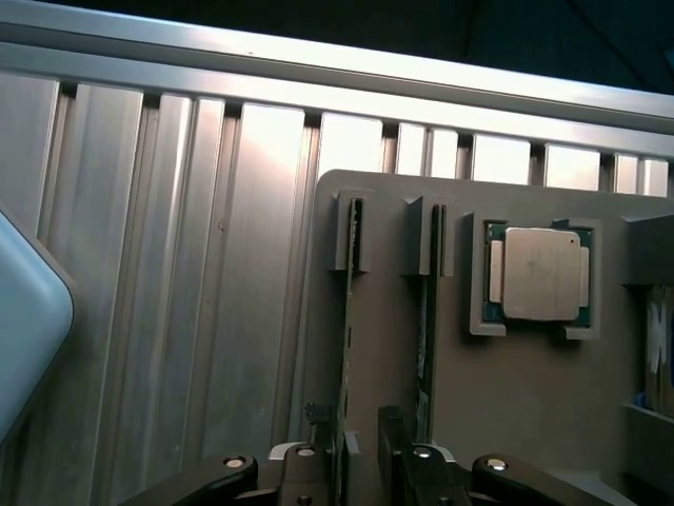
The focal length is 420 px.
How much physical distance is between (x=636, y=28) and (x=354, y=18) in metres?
0.848

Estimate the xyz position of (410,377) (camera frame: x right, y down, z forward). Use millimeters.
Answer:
(35, 57, 198)

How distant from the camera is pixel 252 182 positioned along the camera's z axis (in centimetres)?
20.6

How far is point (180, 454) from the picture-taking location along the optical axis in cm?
19.6

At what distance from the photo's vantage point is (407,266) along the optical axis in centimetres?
20.0

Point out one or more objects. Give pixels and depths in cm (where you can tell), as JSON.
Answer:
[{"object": "grey holder", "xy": [526, 423], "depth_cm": 20.2}, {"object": "ram", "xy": [347, 317]}, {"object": "square silver processor chip", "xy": [540, 272], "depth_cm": 19.2}]

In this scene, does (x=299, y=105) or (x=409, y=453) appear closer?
(x=409, y=453)

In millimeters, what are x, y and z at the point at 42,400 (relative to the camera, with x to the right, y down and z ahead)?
(-137, 66, 192)

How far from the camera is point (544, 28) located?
118.1 centimetres

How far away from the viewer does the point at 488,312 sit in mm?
193

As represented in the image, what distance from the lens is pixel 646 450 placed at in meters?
0.195

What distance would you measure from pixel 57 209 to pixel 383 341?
169 millimetres

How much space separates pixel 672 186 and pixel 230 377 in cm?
26.0

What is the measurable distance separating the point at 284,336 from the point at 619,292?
17.3cm

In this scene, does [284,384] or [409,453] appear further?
[284,384]

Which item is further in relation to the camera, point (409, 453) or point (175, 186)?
point (175, 186)

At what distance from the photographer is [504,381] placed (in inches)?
7.95

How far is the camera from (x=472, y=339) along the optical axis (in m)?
0.202
